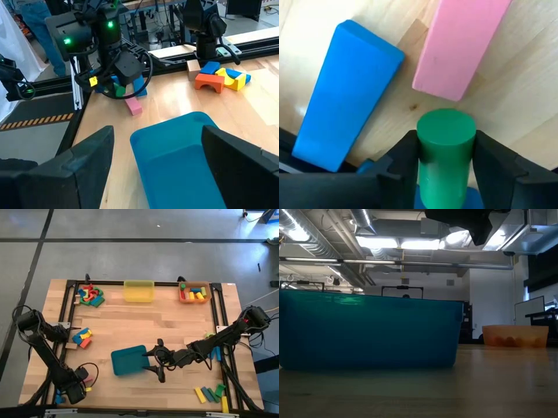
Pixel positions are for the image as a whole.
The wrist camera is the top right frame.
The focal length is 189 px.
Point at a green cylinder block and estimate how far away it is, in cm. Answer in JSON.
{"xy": [446, 125], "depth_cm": 9.5}
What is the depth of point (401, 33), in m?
0.087
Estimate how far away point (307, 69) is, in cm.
10.1
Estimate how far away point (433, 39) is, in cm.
7.5
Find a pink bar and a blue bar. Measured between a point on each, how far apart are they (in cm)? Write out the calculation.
Pink bar: at (461, 43), depth ≈ 7.6 cm
Blue bar: at (347, 96), depth ≈ 9.0 cm
Offset in the image plane ≈ 5.5 cm
Depth offset = 9.0 - 7.6 = 1.4 cm
Total distance = √(offset in the image plane² + depth offset²) = √(5.5² + 1.4²) = 5.7 cm
